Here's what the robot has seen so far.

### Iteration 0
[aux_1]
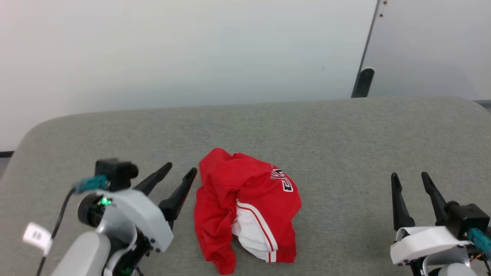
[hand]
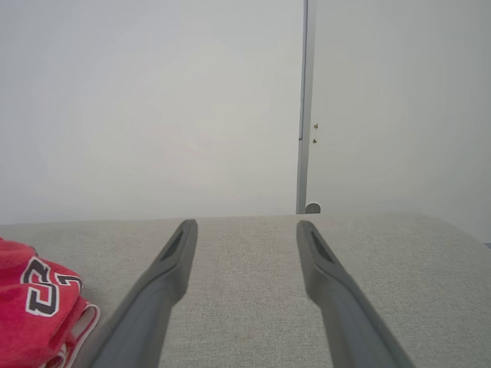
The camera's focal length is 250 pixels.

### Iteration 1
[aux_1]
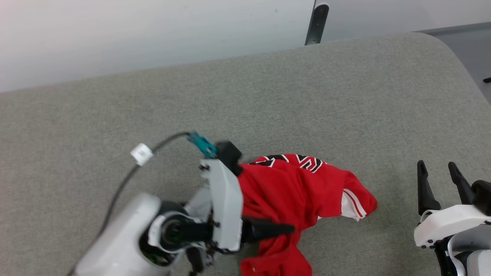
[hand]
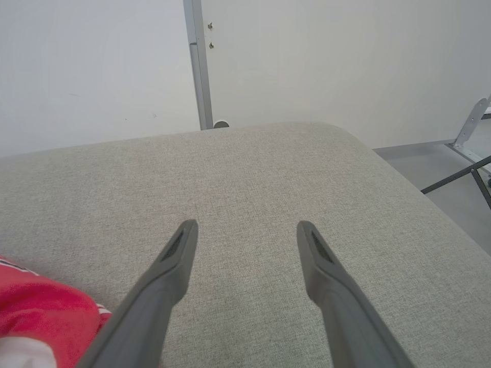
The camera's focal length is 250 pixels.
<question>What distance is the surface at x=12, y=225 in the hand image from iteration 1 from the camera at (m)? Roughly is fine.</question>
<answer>0.24 m or so.</answer>
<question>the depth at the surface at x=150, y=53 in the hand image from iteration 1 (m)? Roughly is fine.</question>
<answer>Maybe 0.49 m.</answer>
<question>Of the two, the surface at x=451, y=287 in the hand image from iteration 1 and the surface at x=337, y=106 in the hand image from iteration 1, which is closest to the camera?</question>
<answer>The surface at x=451, y=287 in the hand image from iteration 1 sits closer.</answer>
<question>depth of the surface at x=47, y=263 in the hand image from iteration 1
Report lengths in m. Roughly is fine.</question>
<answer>0.21 m.</answer>
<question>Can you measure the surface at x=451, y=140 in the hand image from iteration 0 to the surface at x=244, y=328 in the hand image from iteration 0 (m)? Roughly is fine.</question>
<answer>~0.70 m</answer>
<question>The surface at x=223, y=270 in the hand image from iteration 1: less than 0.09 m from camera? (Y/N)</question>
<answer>N</answer>
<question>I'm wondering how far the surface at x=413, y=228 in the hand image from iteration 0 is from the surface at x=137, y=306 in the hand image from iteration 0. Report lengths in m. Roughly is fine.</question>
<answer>The distance is about 0.46 m.</answer>
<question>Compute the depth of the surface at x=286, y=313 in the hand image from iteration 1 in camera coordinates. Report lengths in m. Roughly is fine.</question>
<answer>About 0.19 m.</answer>
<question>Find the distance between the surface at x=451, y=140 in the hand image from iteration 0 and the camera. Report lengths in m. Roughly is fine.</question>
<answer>It's 0.63 m away.</answer>
